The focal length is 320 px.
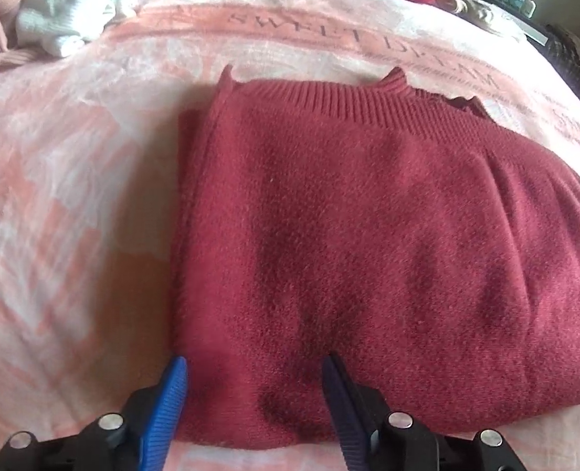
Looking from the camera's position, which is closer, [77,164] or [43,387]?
[43,387]

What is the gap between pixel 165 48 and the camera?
1.056ft

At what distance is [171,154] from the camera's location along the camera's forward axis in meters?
0.234

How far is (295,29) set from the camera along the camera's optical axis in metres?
0.371

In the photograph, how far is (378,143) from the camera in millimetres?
227

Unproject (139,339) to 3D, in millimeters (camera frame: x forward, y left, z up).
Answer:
(165, 87, -59)

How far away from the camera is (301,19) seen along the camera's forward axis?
39.2 centimetres

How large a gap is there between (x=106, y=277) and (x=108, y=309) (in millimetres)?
22

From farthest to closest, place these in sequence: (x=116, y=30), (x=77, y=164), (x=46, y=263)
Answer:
(x=116, y=30), (x=77, y=164), (x=46, y=263)

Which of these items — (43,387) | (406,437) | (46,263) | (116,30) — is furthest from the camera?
(116,30)

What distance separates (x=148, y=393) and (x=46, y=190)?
0.712 ft

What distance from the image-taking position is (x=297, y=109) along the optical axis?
23.5 cm

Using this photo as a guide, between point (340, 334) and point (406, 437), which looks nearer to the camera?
point (406, 437)

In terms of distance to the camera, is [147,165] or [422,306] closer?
[422,306]

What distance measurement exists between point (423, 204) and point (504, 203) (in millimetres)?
92

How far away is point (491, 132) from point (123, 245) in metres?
0.353

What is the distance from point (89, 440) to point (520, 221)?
0.302 meters

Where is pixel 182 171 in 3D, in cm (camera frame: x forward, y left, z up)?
(20.7, 7.1, 4.5)

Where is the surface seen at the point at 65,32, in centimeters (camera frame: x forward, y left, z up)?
(29.9, 29.3, 29.8)

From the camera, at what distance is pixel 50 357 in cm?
14.9

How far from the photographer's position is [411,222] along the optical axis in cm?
19.5

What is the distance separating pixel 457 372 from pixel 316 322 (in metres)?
0.093

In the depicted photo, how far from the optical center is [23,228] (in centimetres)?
18.8
